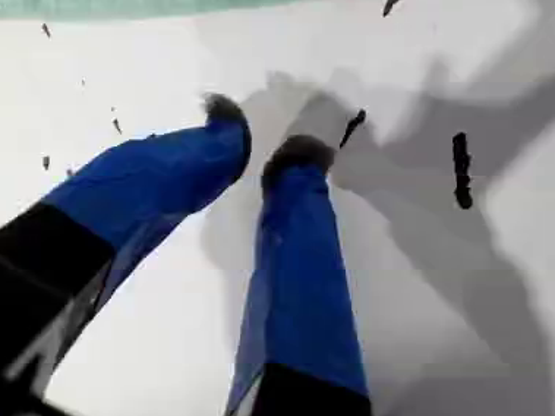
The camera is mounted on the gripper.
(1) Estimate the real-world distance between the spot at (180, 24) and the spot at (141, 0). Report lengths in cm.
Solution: 1.2 cm
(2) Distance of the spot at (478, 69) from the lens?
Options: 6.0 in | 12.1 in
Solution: 6.0 in
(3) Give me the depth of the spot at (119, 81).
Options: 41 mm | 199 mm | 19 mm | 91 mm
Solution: 199 mm
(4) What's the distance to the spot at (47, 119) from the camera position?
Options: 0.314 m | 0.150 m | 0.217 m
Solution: 0.217 m
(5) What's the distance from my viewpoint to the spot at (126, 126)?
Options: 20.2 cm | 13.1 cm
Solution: 20.2 cm
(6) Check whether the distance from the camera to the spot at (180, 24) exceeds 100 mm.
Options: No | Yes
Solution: Yes
